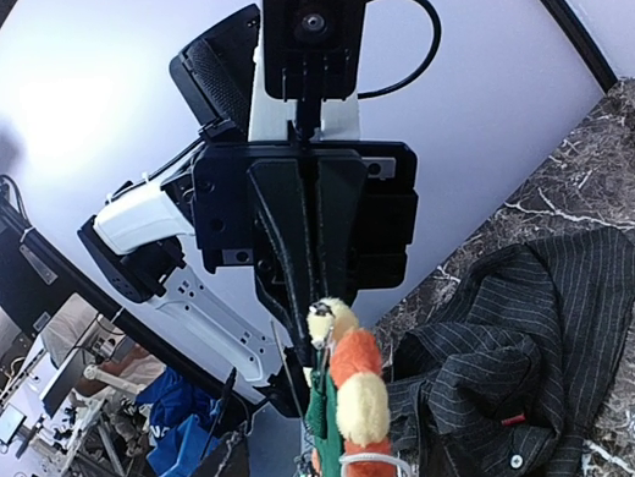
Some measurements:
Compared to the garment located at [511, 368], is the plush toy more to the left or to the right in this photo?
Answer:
left
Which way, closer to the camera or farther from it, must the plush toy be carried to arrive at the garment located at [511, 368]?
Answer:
farther
